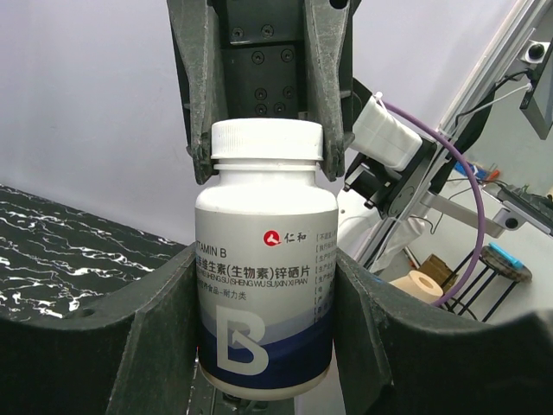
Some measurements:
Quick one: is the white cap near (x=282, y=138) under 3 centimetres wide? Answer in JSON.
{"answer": true}

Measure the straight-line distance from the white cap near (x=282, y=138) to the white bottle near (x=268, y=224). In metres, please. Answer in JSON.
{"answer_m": 0.026}

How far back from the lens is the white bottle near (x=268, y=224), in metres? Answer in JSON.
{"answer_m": 0.098}

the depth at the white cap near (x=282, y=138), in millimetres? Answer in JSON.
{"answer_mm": 101}

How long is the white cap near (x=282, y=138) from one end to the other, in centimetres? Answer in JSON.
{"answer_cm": 3.5}

